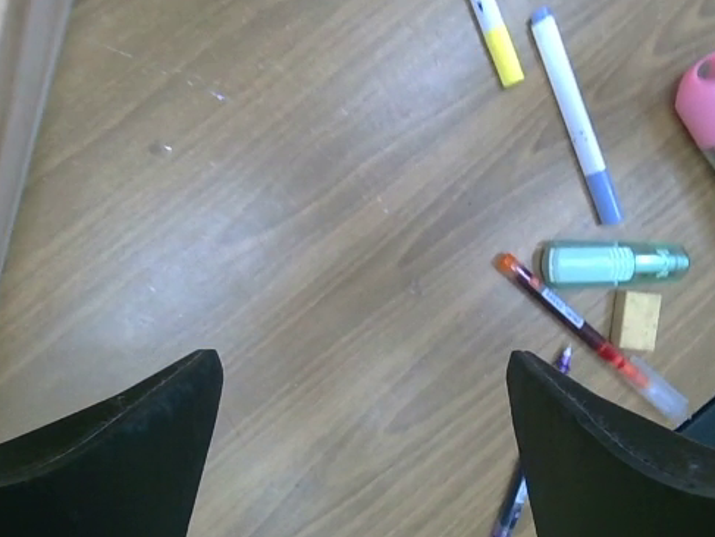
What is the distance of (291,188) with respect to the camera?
0.31m

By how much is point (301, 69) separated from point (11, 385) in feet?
0.72

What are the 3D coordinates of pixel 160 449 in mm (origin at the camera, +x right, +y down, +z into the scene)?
(-38, 35, 112)

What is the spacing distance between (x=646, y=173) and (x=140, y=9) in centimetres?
28.6

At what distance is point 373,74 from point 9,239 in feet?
0.67

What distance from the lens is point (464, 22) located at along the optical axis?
31.1cm

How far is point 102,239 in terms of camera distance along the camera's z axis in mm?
300

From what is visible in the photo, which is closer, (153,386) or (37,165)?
(153,386)

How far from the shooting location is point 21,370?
298 millimetres

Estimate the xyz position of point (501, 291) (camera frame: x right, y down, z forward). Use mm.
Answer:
(80, 13, 317)

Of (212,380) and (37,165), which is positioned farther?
(37,165)

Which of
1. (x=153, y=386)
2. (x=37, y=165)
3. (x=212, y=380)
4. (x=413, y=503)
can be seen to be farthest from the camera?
(x=413, y=503)

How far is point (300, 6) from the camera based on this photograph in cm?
30.4

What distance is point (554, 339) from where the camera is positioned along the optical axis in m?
0.32

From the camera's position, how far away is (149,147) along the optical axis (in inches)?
11.82

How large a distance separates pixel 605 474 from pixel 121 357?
271mm

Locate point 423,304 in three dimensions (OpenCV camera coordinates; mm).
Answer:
(36, 20, 314)

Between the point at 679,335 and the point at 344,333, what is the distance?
197 mm

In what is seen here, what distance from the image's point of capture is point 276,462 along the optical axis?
12.21 inches

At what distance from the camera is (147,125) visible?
0.984ft

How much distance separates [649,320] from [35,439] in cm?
30.8

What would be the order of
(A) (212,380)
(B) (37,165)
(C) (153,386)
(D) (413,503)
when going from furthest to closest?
(D) (413,503) → (B) (37,165) → (A) (212,380) → (C) (153,386)
